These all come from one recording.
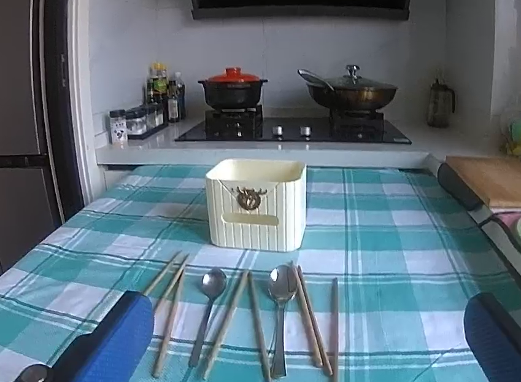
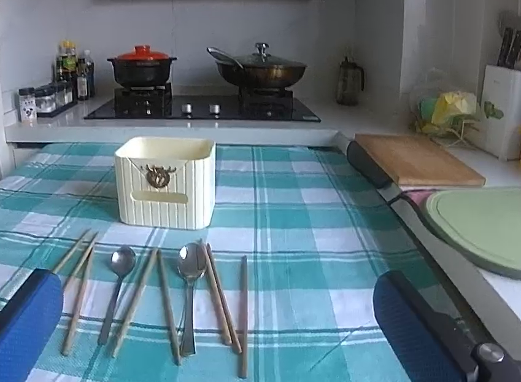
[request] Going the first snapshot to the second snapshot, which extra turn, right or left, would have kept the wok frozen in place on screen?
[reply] Left
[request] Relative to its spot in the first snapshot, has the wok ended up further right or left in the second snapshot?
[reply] Left
